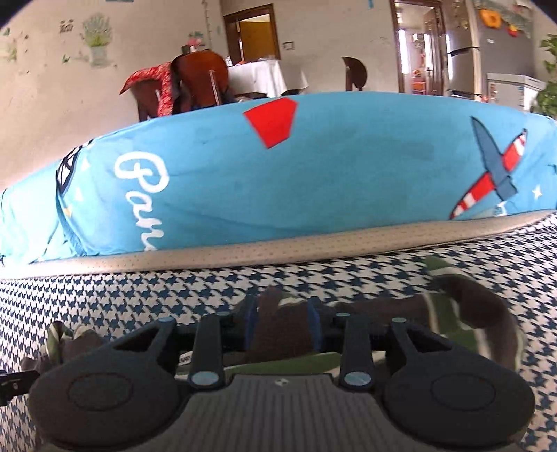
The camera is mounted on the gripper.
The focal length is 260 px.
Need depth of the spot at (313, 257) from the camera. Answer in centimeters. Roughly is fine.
It's 28 cm away.
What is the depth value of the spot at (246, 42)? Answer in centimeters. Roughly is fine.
About 323 cm from the camera.
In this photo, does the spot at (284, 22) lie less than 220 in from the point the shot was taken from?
yes
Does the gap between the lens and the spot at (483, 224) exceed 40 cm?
no
